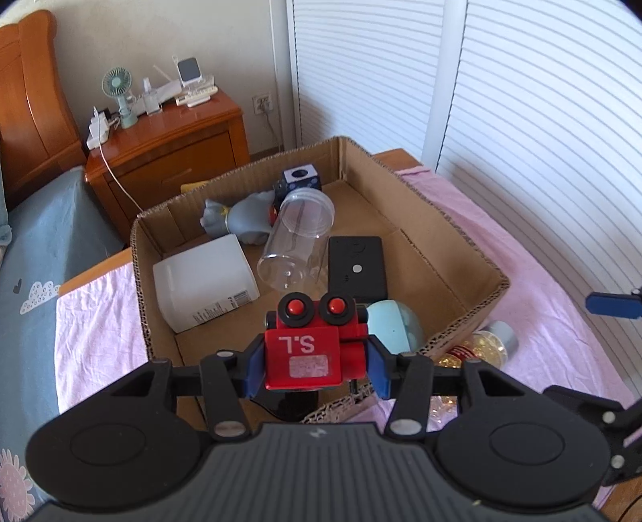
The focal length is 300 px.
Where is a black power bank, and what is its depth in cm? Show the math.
Location: (355, 258)
Edges: (328, 269), (384, 269)
Apparent span = 384 − 328 = 56 px
Actual span ≈ 5.1 cm
Distance = focal length × actual span / apparent span = 300 × 5.1 / 56 = 27.3 cm
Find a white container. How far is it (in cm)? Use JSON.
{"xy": [206, 281], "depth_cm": 23.1}
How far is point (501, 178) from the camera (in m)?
0.476
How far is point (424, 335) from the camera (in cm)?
23.8
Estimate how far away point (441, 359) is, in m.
0.205
